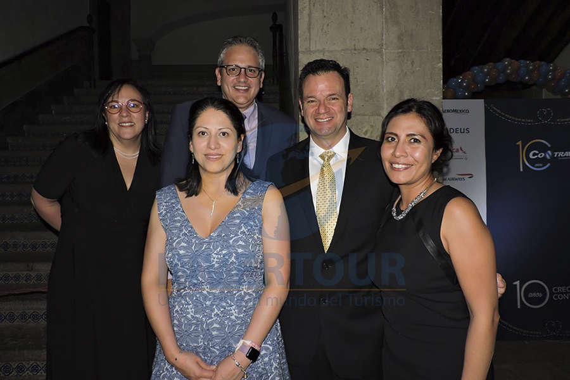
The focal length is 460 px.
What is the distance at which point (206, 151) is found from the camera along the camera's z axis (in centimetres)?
184

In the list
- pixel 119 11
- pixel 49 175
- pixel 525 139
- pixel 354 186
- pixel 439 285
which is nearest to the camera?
pixel 439 285

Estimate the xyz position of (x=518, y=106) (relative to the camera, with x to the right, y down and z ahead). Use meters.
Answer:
(2.38, -0.86, 4.69)

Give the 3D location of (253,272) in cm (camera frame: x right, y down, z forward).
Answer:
(-13, 34, 186)

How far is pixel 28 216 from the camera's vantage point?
15.0ft

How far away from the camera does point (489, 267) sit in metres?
1.58

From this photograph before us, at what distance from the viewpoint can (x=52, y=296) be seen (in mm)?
2385

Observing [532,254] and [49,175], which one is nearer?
[49,175]

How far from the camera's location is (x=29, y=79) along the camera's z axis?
584 cm

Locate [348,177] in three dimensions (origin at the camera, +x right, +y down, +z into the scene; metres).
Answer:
(0.28, -0.05, 2.03)

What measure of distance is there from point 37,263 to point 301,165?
9.90 ft

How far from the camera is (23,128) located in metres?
5.69

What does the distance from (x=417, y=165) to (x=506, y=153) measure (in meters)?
3.45

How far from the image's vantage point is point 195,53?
39.0 ft

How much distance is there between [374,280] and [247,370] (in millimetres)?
629

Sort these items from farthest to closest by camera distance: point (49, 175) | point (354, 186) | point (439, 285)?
point (49, 175)
point (354, 186)
point (439, 285)

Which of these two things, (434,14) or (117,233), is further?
(434,14)

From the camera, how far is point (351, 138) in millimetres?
2137

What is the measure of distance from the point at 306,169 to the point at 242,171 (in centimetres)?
32

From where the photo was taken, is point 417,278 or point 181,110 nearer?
point 417,278

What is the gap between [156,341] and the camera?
2457mm

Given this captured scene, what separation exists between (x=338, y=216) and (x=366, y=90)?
1.30 m

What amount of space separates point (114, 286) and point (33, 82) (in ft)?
15.5
